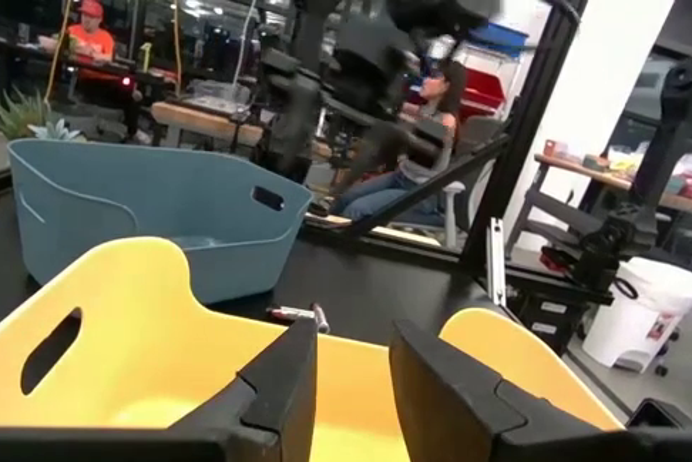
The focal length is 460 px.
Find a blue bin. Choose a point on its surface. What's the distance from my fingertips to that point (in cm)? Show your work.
Where the fingertips would meet: at (353, 341), depth: about 11.0 cm
Blue bin: at (228, 227), depth: about 62.6 cm
Ahead = object depth - fingertip depth = 62.6 - 11.0 = 51.6 cm
Right of the fingertips: about -12.2 cm
Down from the fingertips: about -6.5 cm
Distance = sqrt(ahead^2 + right^2 + down^2) = sqrt(51.6^2 + (-12.2)^2 + (-6.5)^2) = 53.4 cm
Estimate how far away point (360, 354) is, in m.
0.327
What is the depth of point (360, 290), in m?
0.622
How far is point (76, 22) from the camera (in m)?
3.374
